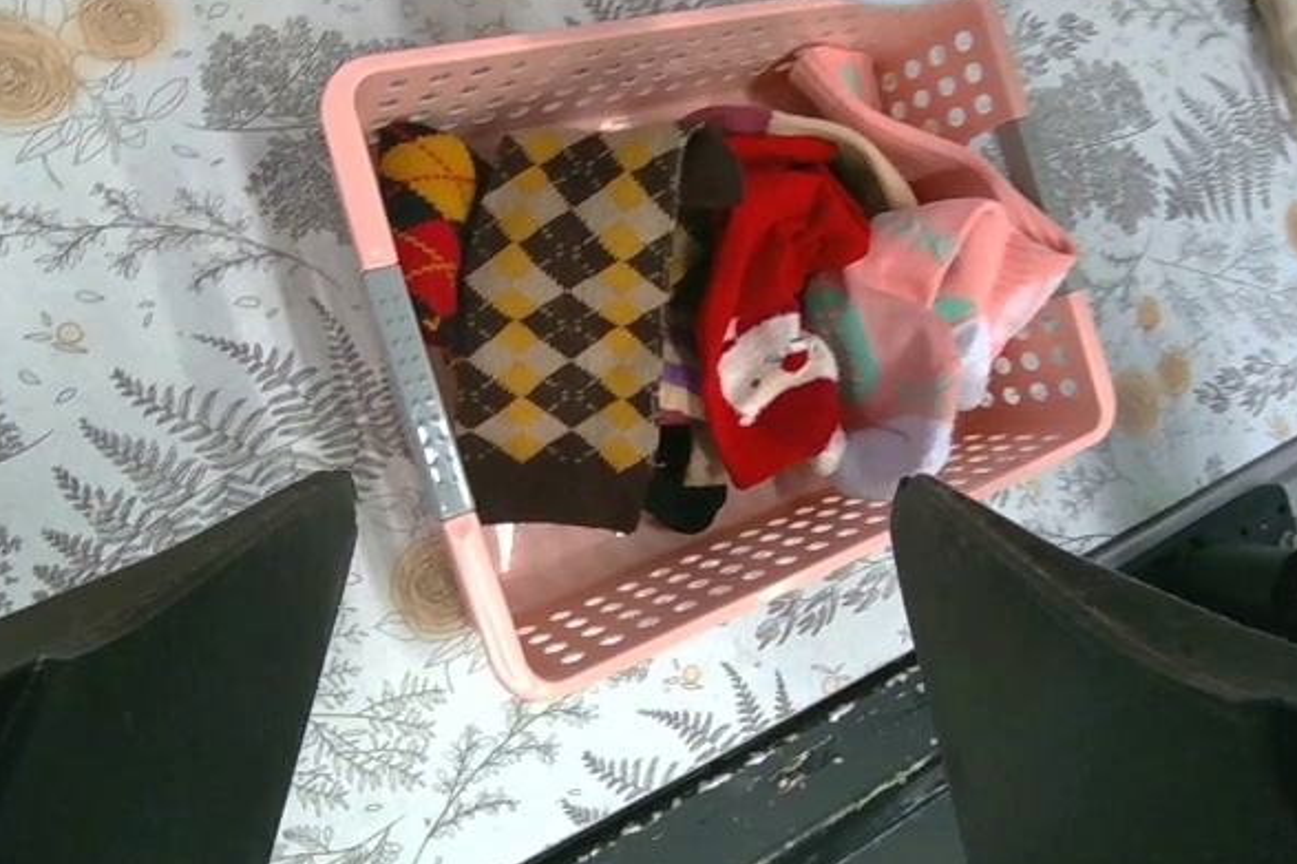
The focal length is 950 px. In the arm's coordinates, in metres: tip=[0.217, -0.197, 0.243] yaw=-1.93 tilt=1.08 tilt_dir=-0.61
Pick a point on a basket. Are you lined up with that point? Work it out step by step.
Basket: pixel (584, 599)
Where the gripper would land if it went straight down: (369, 504)
Offset right in the picture ≈ 0.080 m
Offset up in the picture ≈ -0.036 m
Picture right, in the arm's axes = (cos(yaw), sin(yaw)) = (cos(-1.93), sin(-1.93)) = (-0.352, -0.936)
Picture up, in the arm's axes = (-sin(yaw), cos(yaw)) = (0.936, -0.352)
Move = offset right × picture right + offset up × picture up = 0.080 × (-0.352, -0.936) + (-0.036) × (0.936, -0.352) = (-0.062, -0.062) m
New position = tip + move = (0.217, -0.197) + (-0.062, -0.062) = (0.155, -0.259) m
Length of the move = √((-0.062)² + (-0.062)²) = 0.088 m
Lined up (within 0.02 m)? 0.088 ≥ 0.02, so no
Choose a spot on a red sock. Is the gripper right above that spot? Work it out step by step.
Red sock: pixel (794, 237)
Where the gripper would land if it went straight down: (369, 504)
Offset right in the picture ≈ 0.157 m
Offset up in the picture ≈ 0.111 m
Picture right, in the arm's axes = (cos(yaw), sin(yaw)) = (cos(-1.93), sin(-1.93)) = (-0.352, -0.936)
Picture up, in the arm's axes = (-sin(yaw), cos(yaw)) = (0.936, -0.352)
Move = offset right × picture right + offset up × picture up = 0.157 × (-0.352, -0.936) + 0.111 × (0.936, -0.352) = (0.049, -0.186) m
New position = tip + move = (0.217, -0.197) + (0.049, -0.186) = (0.266, -0.383) m
Length of the move = √(0.049² + (-0.186)²) = 0.192 m
Lined up (within 0.02 m)? 0.192 ≥ 0.02, so no
